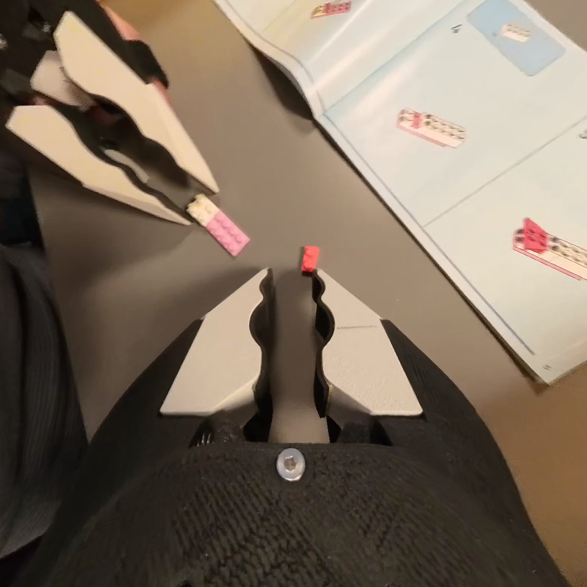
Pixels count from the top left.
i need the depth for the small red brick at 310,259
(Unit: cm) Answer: ~15.3 cm
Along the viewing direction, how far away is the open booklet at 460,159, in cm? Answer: ~14.1 cm
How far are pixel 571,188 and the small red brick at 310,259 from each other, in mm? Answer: ~138 mm
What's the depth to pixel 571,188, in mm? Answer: ~126 mm
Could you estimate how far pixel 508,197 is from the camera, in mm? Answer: ~132 mm
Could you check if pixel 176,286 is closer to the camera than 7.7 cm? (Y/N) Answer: N
